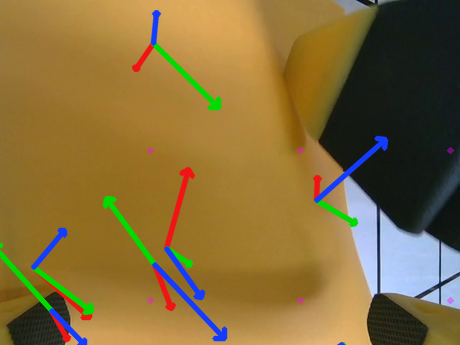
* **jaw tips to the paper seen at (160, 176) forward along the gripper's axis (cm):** 3.6
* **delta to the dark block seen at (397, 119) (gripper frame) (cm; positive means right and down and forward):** +4.3, -5.4, +0.7
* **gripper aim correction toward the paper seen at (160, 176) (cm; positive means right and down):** -2.1, -2.7
